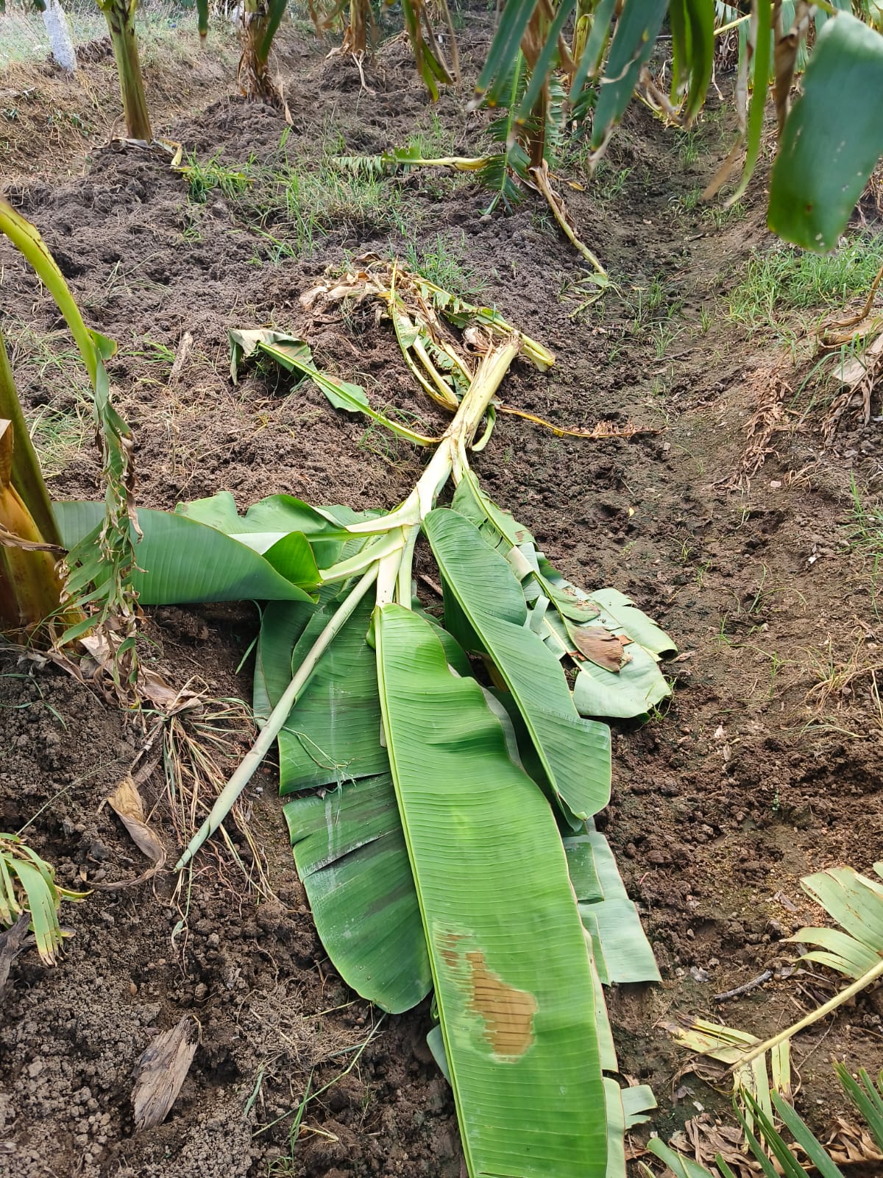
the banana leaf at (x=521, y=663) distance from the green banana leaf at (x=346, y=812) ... 61 cm
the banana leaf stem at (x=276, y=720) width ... 4 cm
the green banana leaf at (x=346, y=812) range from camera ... 233 cm
